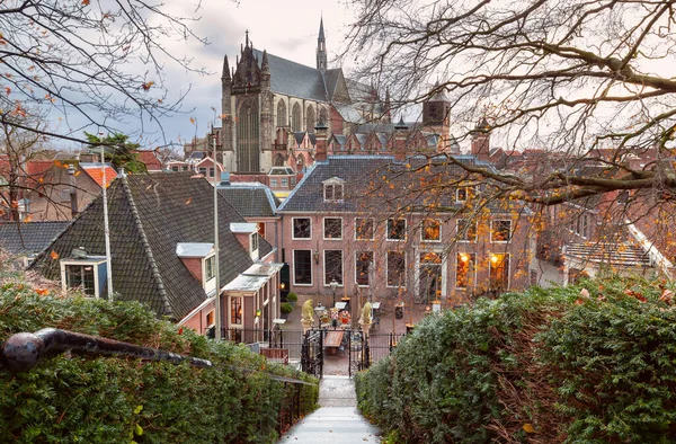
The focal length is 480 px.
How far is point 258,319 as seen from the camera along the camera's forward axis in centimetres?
2236

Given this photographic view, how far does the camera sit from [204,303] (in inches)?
668

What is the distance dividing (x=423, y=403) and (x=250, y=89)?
73.6 meters

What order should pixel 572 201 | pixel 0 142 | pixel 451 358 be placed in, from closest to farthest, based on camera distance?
pixel 451 358 < pixel 572 201 < pixel 0 142

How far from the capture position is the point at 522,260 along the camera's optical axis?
297 inches

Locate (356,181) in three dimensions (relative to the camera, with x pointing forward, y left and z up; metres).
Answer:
(8.58, -0.33, 0.71)

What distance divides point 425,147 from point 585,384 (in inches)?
211

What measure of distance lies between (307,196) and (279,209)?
1.98 metres

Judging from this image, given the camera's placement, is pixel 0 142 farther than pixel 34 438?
Yes

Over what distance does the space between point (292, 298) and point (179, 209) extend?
12.9 metres

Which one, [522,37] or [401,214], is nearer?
[522,37]

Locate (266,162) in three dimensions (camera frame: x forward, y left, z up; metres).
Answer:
(76.75, 11.41, 9.43)

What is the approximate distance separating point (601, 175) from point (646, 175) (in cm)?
130

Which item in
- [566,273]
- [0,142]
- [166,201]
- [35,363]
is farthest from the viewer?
[166,201]

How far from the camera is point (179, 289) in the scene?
15.9m

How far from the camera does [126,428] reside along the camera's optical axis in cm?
354

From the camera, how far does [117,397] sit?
3.38 m

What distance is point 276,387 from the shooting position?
8.96 metres

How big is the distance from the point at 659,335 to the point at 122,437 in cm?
370

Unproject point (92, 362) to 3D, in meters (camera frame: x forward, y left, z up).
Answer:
(3.16, 1.61, -0.92)

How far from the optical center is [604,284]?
4.07 metres

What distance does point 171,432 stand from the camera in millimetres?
4469

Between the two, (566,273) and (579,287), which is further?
(566,273)
